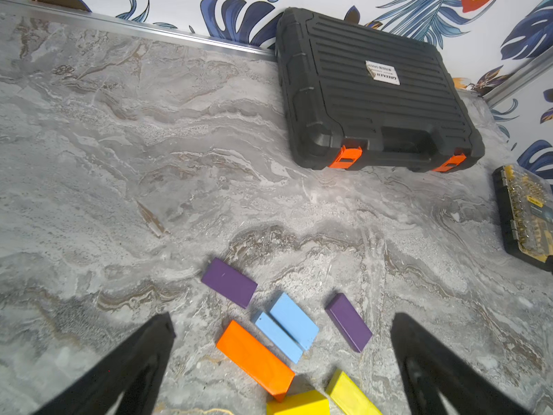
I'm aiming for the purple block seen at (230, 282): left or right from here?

Left.

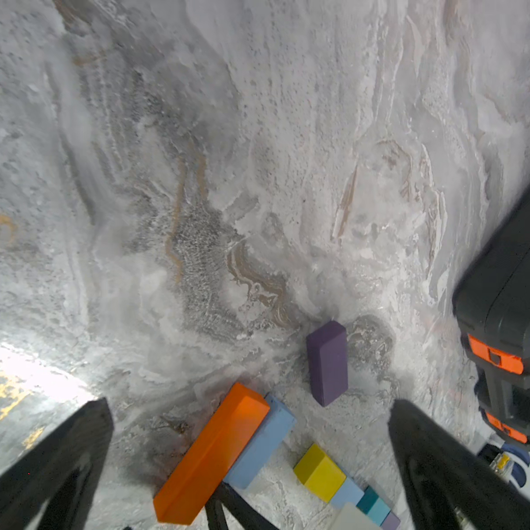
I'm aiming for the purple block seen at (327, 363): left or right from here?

Right.

